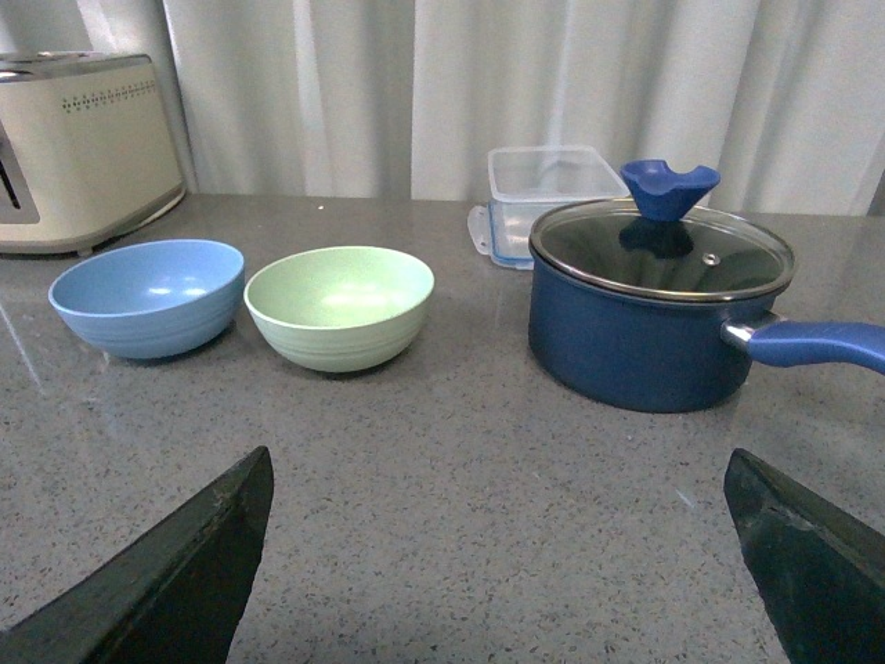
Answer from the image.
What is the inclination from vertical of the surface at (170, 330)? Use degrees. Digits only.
18

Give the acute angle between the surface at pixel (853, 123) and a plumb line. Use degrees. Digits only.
4

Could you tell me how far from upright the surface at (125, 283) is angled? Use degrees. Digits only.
28

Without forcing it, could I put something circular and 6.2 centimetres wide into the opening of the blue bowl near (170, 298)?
yep

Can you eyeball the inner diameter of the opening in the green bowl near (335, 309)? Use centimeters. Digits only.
12.1

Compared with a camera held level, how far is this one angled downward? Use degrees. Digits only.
30

